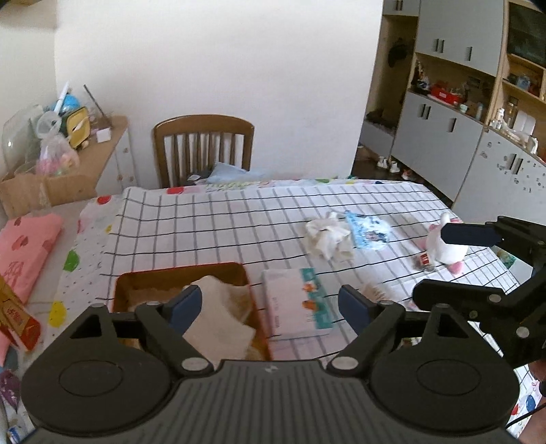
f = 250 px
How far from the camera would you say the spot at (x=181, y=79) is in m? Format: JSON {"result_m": 0.929}
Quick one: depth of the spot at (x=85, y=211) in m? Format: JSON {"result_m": 0.454}
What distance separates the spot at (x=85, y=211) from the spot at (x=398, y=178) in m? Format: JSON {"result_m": 2.707}
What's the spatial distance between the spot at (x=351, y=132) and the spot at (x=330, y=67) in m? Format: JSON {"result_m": 0.421}
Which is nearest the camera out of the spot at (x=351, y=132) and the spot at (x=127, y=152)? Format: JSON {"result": "spot at (x=127, y=152)"}
